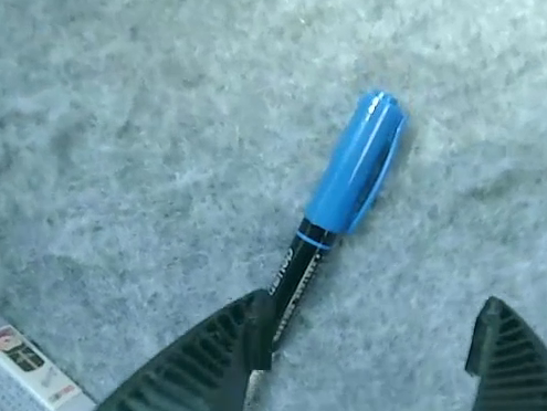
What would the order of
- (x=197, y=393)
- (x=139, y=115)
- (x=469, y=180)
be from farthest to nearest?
(x=139, y=115) → (x=469, y=180) → (x=197, y=393)

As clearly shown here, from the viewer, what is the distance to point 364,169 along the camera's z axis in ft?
0.449

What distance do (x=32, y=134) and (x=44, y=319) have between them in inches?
2.42

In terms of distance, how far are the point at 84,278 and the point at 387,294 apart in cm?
9.8

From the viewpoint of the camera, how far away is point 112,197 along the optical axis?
16.4cm

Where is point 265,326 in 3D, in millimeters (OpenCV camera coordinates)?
(-2, 29, 119)

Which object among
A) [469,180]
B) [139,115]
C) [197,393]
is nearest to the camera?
[197,393]

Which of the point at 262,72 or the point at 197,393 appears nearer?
the point at 197,393

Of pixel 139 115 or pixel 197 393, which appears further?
pixel 139 115

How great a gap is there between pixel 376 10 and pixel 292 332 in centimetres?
9.8

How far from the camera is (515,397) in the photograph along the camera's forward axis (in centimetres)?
8.7

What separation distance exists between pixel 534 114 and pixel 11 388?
0.597 feet

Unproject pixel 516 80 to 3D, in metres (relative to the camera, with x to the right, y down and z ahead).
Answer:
(0.067, -0.035, 0.134)

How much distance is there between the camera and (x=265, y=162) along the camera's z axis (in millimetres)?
151

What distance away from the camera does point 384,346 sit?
0.478ft

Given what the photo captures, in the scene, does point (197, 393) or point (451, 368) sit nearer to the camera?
point (197, 393)

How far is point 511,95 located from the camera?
134 mm

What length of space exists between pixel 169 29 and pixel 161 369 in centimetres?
10.4

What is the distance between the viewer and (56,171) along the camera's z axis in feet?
0.550

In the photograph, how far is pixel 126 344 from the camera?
0.165 metres

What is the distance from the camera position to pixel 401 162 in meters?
0.142

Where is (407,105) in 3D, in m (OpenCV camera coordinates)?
(0.038, -0.029, 0.141)

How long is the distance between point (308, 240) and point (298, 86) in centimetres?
4.6
